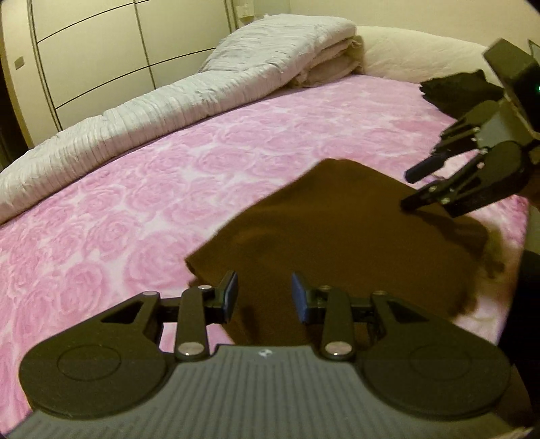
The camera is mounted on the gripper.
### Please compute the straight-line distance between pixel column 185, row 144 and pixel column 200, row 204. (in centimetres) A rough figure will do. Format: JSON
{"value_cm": 28}

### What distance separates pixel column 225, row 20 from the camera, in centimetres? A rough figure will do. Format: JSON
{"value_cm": 153}

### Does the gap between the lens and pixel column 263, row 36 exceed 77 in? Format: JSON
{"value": false}

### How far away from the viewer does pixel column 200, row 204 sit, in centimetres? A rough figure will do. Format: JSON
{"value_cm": 37}

